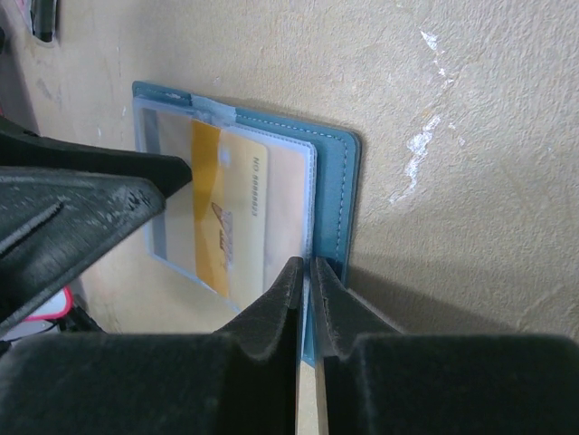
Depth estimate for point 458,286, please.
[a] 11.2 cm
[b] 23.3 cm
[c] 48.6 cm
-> a
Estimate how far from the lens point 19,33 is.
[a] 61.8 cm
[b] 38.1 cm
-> b
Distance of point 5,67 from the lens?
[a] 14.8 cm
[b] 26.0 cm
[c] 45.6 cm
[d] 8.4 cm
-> c
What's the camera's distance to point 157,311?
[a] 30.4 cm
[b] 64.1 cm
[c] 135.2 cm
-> a
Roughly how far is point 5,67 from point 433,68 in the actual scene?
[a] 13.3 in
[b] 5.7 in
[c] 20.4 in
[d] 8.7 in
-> c
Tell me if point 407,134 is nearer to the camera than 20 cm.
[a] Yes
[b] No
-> a
